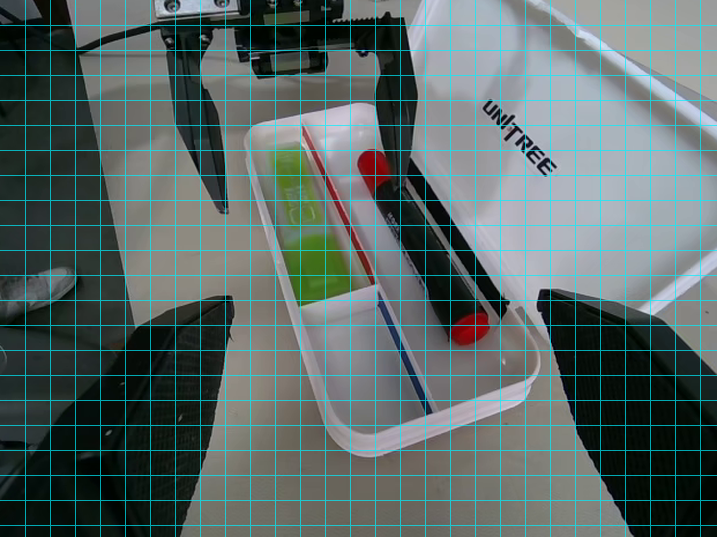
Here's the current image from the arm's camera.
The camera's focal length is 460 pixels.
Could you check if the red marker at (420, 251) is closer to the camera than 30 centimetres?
yep

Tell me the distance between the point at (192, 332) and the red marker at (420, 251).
14.6 centimetres

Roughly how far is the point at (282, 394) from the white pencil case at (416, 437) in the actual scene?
5.9 centimetres

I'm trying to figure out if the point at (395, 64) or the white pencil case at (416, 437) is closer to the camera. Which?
the white pencil case at (416, 437)

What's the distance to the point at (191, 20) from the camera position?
17.9 centimetres

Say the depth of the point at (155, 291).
22.5 centimetres

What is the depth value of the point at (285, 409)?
18.8 centimetres

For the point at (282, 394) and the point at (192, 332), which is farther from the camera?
the point at (282, 394)

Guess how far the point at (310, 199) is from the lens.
23.8 centimetres

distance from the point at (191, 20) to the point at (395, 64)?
8.5 centimetres

